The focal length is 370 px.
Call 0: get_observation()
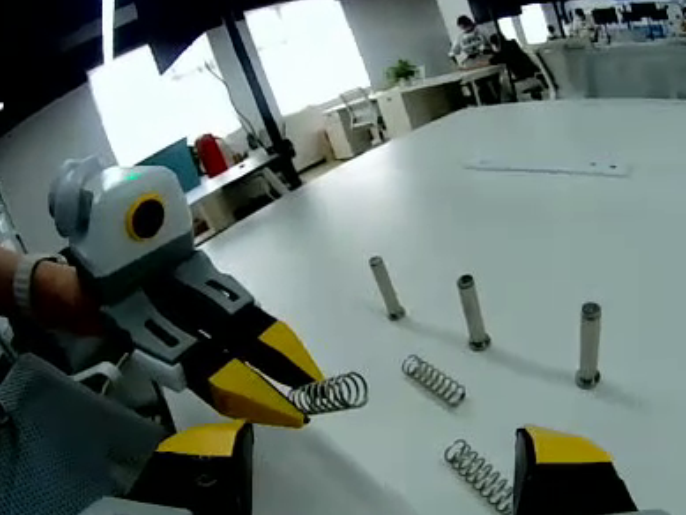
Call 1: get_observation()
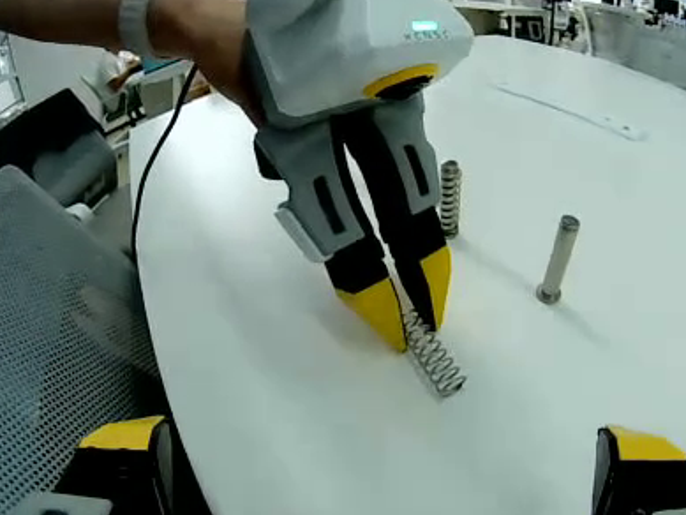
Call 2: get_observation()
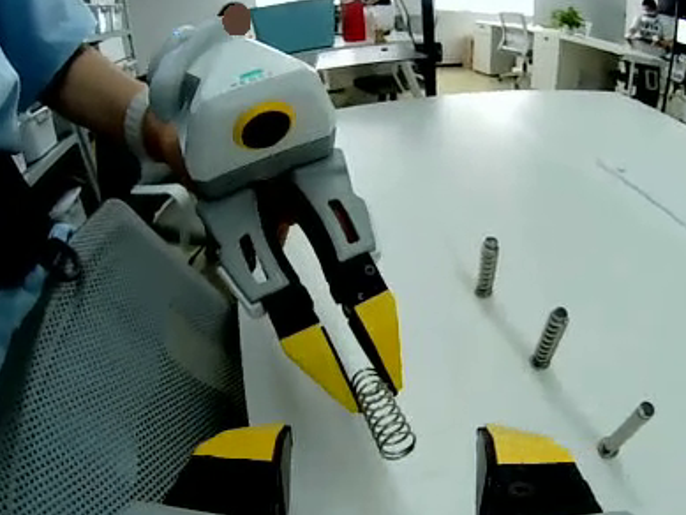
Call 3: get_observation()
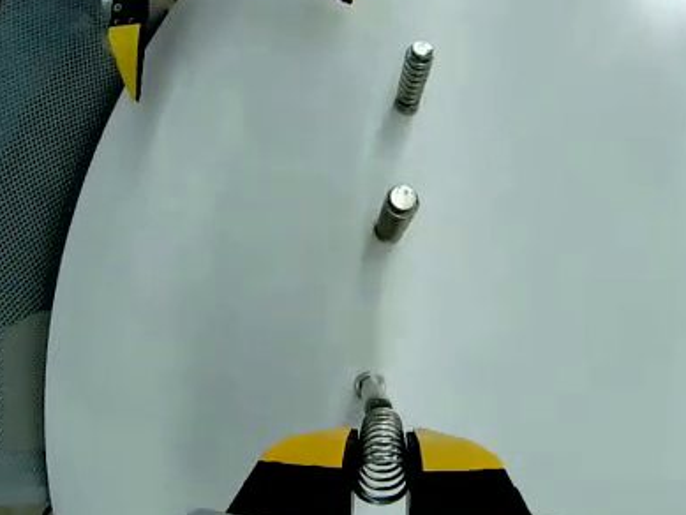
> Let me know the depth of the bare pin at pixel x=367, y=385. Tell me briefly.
Its depth is about 0.2 m.
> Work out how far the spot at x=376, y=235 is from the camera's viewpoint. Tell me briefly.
Roughly 0.2 m.
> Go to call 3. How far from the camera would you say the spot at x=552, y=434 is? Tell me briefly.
The camera is 0.2 m from the spot at x=552, y=434.
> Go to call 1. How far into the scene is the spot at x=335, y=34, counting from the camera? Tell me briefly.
It's about 0.1 m away.
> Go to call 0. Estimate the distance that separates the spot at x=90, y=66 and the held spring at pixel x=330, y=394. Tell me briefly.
About 4.7 m, straight-line.
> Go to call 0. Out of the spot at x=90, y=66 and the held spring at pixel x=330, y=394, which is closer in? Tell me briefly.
The held spring at pixel x=330, y=394 is closer to the camera.
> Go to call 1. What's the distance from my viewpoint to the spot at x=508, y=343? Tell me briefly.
It's about 0.2 m away.
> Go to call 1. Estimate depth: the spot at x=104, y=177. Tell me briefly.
Its depth is about 1.3 m.
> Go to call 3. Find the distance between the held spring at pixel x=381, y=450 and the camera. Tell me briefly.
I'd estimate 0.1 m.
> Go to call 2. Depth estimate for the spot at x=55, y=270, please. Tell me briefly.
The camera is 0.2 m from the spot at x=55, y=270.
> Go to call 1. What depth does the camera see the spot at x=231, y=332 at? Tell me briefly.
Around 0.2 m.
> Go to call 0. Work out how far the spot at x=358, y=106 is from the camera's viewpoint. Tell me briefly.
Somewhere near 4.0 m.
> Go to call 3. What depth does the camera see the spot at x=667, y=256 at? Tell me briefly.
It's roughly 0.2 m from the lens.
